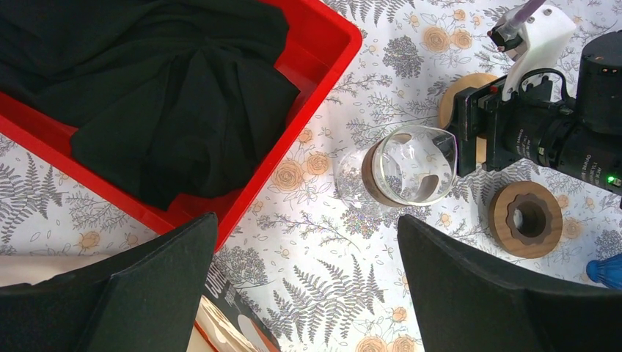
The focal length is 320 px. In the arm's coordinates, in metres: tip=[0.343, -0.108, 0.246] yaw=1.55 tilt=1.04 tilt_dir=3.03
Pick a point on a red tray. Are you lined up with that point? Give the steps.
Red tray: pixel (325, 40)
Spot straight below the gripper: (279, 225)
Offset right in the image ≈ 0.047 m
Offset up in the image ≈ 0.215 m
Image right, in the arm's axes = (cos(yaw), sin(yaw)) = (cos(1.55), sin(1.55)) = (0.021, 1.000)
Image up, in the arm's axes = (-sin(yaw), cos(yaw)) = (-1.000, 0.021)
Move = offset right × image right + offset up × image up = 0.047 × (0.021, 1.000) + 0.215 × (-1.000, 0.021) = (-0.214, 0.052) m
Target = tip + move = (0.343, -0.108) + (-0.214, 0.052) = (0.129, -0.056) m
Length of the move = √((-0.214)² + 0.052²) = 0.220 m
Lined up (within 0.02 m)? 0.220 ≥ 0.02, so no
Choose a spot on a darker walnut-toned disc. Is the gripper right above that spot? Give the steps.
Darker walnut-toned disc: pixel (529, 241)
Spot straight below the gripper: (279, 225)
Offset right in the image ≈ 0.314 m
Offset up in the image ≈ -0.020 m
Image right, in the arm's axes = (cos(yaw), sin(yaw)) = (cos(1.55), sin(1.55)) = (0.021, 1.000)
Image up, in the arm's axes = (-sin(yaw), cos(yaw)) = (-1.000, 0.021)
Move = offset right × image right + offset up × image up = 0.314 × (0.021, 1.000) + (-0.020) × (-1.000, 0.021) = (0.027, 0.314) m
Target = tip + move = (0.343, -0.108) + (0.027, 0.314) = (0.370, 0.206) m
Length of the move = √(0.027² + 0.314²) = 0.315 m
Lined up (within 0.02 m)? 0.315 ≥ 0.02, so no
